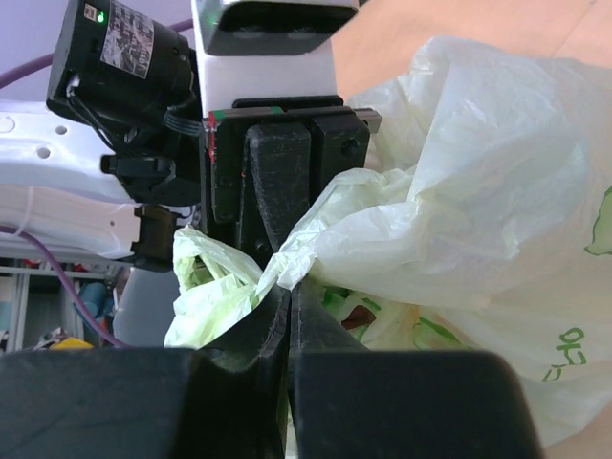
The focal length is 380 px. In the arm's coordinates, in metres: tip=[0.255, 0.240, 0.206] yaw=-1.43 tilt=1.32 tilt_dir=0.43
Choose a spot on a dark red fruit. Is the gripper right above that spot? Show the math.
Dark red fruit: pixel (359, 320)
Spot straight below the gripper: (494, 311)
Gap right in the image ≈ 0.010 m (as if seen from straight overhead; perspective puts the point's pixel left of the landing spot)
Gap up in the image ≈ -0.015 m
Image right, in the arm's axes = (cos(yaw), sin(yaw)) = (cos(-1.43), sin(-1.43)) = (0.140, -0.990)
Image up, in the arm's axes = (-sin(yaw), cos(yaw)) = (0.990, 0.140)
Move = gap right · image right + gap up · image up = 0.010 · (0.140, -0.990) + (-0.015) · (0.990, 0.140) = (-0.013, -0.012) m
Goal = tip + move = (0.255, 0.240) + (-0.013, -0.012) = (0.242, 0.228) m
Length of the move = √((-0.013)² + (-0.012)²) = 0.018 m
Lined up (within 0.02 m)? 0.018 < 0.02, so yes
